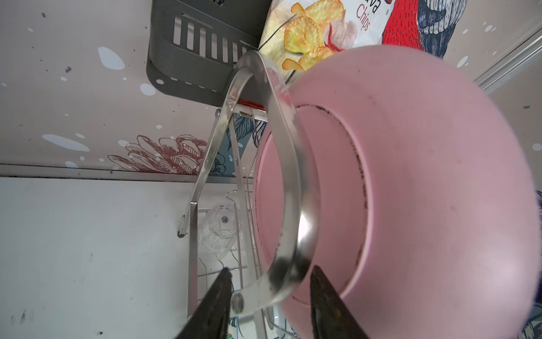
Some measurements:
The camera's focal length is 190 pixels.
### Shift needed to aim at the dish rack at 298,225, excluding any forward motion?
12 mm to the right; 33 mm up

